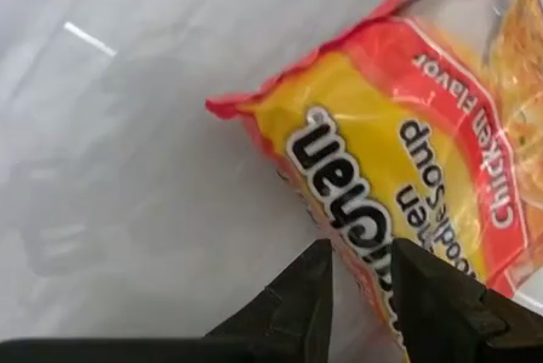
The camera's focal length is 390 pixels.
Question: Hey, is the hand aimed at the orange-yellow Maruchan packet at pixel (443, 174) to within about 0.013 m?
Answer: No.

